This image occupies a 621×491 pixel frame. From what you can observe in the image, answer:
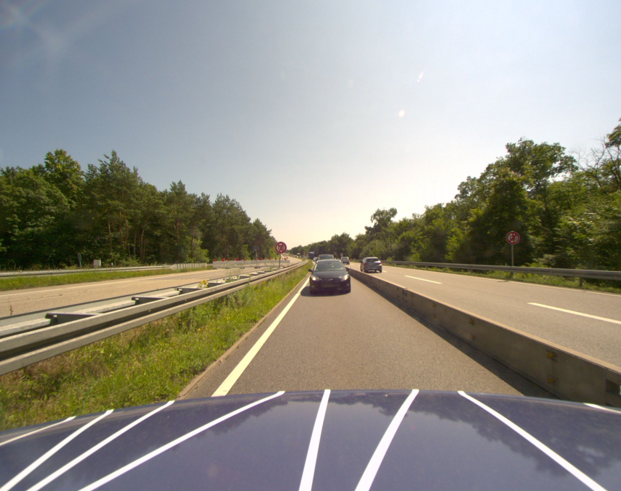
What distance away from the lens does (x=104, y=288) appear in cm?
1370

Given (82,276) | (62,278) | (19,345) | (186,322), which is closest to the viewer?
(19,345)

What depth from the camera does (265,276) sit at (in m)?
12.5

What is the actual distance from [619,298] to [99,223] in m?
52.7

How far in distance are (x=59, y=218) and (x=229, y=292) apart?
4304cm

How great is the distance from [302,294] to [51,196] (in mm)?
40802

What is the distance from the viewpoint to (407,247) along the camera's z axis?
44.1 metres

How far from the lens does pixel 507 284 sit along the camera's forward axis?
12.9m

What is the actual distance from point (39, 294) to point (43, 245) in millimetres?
32491

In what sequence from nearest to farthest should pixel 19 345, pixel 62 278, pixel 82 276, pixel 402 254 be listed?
pixel 19 345 < pixel 62 278 < pixel 82 276 < pixel 402 254

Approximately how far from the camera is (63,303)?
9037mm

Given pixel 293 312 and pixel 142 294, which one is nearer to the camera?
pixel 293 312

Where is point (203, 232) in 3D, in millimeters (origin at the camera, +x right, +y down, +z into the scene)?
(-23297, -2825, 59883)

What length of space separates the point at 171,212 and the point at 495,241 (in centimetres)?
4873

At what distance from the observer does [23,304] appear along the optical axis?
29.6ft

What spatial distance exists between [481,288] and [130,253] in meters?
47.8

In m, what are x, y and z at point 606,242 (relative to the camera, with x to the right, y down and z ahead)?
(15.40, -0.15, 12.48)

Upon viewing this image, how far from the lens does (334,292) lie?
12.5 metres

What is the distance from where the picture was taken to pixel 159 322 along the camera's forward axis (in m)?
4.19

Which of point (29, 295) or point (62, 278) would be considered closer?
point (29, 295)

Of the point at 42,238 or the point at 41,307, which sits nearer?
the point at 41,307

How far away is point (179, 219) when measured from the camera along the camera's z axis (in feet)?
145

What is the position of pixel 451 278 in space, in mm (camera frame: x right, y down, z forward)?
(9474, 2217, 16602)
